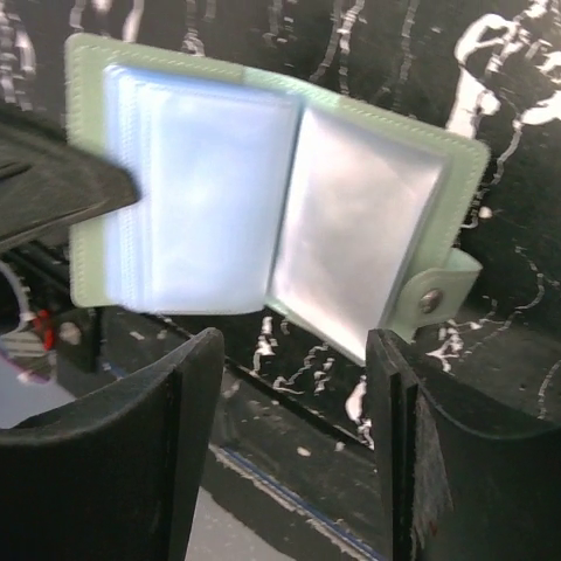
The distance from the fingertips to the card holder @ (x=284, y=199) is 6.6 cm.
